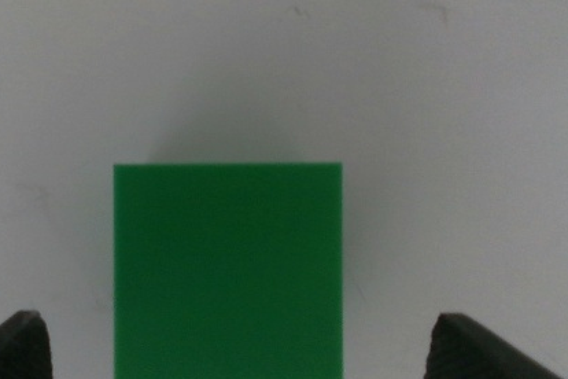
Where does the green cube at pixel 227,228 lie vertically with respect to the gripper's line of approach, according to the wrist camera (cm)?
1.5 cm up
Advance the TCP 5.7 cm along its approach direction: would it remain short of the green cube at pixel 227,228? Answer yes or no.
No
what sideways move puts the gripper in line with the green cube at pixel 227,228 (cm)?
0.2 cm left
